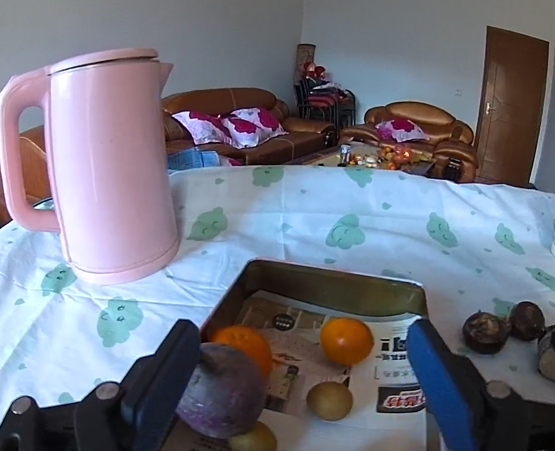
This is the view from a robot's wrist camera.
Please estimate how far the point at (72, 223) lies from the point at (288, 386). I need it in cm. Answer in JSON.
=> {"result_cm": 25.8}
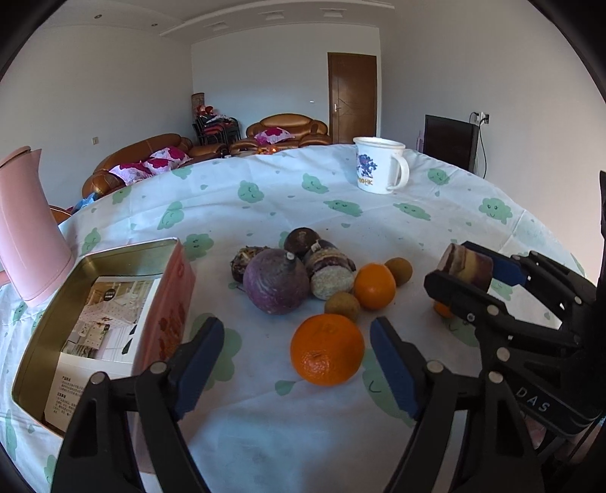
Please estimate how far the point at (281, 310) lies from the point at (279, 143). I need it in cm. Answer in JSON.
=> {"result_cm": 334.9}
